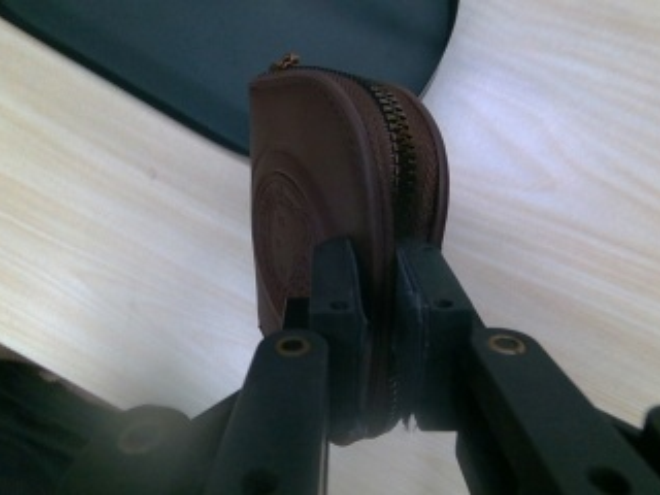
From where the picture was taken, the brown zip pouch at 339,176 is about 12.0 centimeters away.
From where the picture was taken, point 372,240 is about 10.7 centimeters away.
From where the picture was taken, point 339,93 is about 11.7 centimeters away.
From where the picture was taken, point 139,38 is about 25.0 centimeters away.
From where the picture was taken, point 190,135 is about 25.5 centimeters away.
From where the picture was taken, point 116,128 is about 26.1 centimeters away.
